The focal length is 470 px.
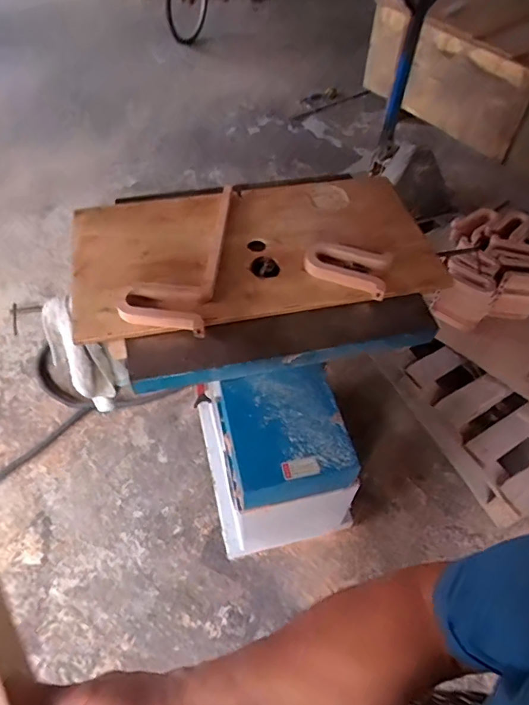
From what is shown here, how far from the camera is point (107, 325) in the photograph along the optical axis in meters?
0.916

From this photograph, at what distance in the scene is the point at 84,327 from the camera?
35.85 inches

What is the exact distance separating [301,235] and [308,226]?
0.041 metres

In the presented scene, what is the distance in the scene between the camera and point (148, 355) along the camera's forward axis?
92.5cm

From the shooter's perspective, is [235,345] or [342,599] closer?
[342,599]

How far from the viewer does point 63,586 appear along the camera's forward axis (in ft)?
4.305

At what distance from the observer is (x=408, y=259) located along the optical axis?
42.53 inches

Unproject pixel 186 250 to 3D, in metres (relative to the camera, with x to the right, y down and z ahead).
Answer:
(-0.171, -0.223, 1.022)

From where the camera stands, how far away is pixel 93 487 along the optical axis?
1493 mm

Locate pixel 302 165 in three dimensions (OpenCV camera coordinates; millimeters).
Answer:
(215, -1050, 2619)

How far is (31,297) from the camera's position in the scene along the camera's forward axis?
1.953 m

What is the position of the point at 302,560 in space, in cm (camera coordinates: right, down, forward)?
(11.2, 61.6, 138.1)

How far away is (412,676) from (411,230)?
0.961 m

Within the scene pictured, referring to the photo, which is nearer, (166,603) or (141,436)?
(166,603)

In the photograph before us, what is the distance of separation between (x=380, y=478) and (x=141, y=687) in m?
1.285

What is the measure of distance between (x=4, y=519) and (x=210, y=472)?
63.2 cm

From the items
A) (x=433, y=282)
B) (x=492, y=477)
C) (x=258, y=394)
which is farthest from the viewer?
(x=492, y=477)

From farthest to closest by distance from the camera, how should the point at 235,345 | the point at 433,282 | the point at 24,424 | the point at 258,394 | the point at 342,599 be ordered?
1. the point at 24,424
2. the point at 258,394
3. the point at 433,282
4. the point at 235,345
5. the point at 342,599

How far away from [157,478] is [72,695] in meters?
1.178

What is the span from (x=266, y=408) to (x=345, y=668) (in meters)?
0.792

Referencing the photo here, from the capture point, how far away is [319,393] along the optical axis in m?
1.175

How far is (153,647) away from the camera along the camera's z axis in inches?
47.85

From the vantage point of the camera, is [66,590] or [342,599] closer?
[342,599]
